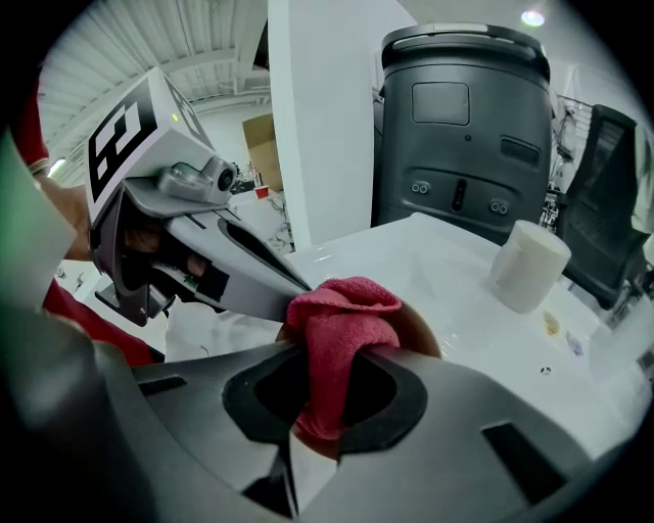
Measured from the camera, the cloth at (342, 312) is 9.2 cm away.
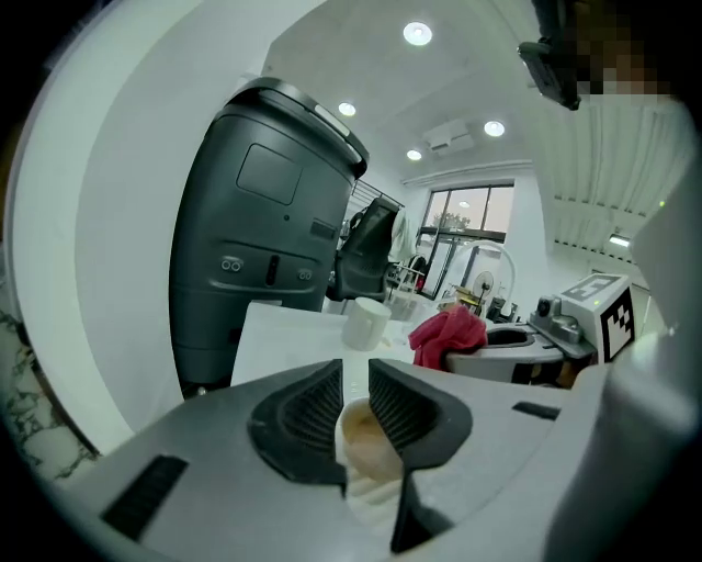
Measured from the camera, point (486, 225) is 415.0 cm away.
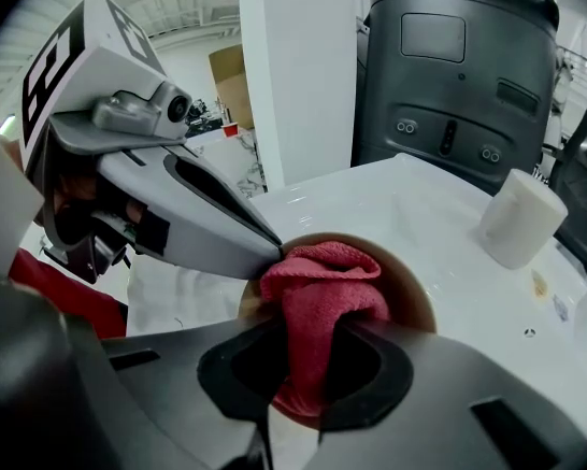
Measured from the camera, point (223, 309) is 14.0 cm away.
